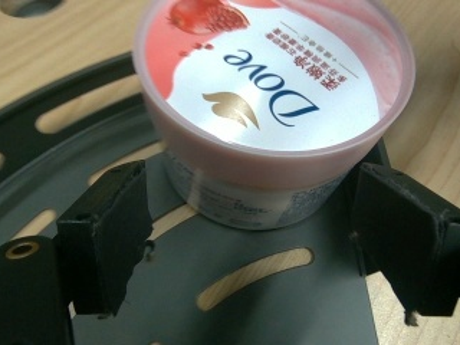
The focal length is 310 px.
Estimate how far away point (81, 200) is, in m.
0.075
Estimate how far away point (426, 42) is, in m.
0.219
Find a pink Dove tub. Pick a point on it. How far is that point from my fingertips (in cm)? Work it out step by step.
Where the fingertips would meet: at (249, 193), depth ≈ 11.4 cm
Pink Dove tub: at (276, 78), depth ≈ 10.0 cm
Forward = object depth - fingertip depth = 10.0 - 11.4 = -1.4 cm
Right of the fingertips ≈ 0.8 cm
Down from the fingertips ≈ -3.8 cm
Total distance = √(forward² + right² + down²) = √((-1.4)² + 0.8² + (-3.8)²) = 4.1 cm
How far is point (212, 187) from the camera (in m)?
0.115
